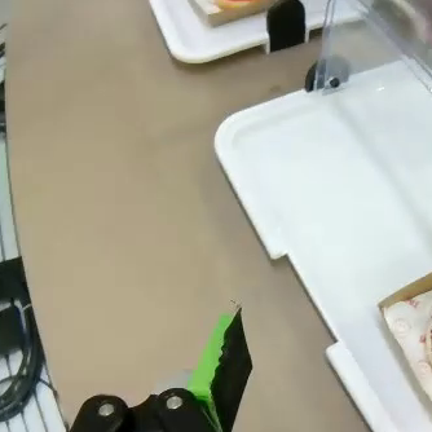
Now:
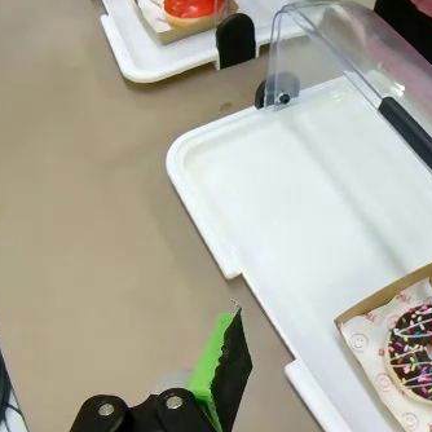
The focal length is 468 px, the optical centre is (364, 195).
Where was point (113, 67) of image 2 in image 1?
[161, 47]
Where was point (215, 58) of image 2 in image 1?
[265, 42]
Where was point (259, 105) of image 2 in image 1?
[309, 88]
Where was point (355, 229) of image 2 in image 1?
[401, 215]
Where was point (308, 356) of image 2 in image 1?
[350, 339]
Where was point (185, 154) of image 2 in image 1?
[234, 135]
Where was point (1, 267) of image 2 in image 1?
[41, 243]
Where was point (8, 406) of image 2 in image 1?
[39, 381]
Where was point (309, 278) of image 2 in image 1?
[354, 262]
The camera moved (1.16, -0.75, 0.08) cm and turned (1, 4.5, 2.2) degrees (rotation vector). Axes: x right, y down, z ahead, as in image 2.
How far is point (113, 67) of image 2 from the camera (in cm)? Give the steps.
Match in image 1: (161, 47)
Lens distortion: too large to triangulate
Estimated depth ≈ 57.2 cm
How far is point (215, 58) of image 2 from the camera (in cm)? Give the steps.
Match in image 1: (265, 42)
Lens distortion: too large to triangulate
Estimated depth ≈ 58.4 cm
